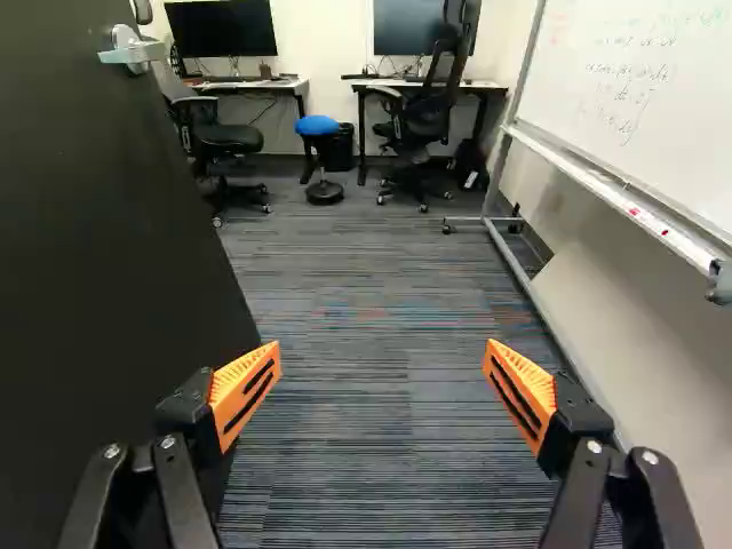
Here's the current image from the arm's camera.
Along the viewing direction, how far away is the floor @ (366, 344)? Give it in m. Return JSON. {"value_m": 1.20}
Along the viewing direction, how far away is the point at (301, 93)? Give it in m. Return JSON. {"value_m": 2.33}
Along the viewing direction, how far away is the point at (233, 503)? Give it in m. Return JSON. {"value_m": 0.78}
Along the viewing direction, how far away is the point at (571, 428)? Give it in m. Return JSON. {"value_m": 0.11}
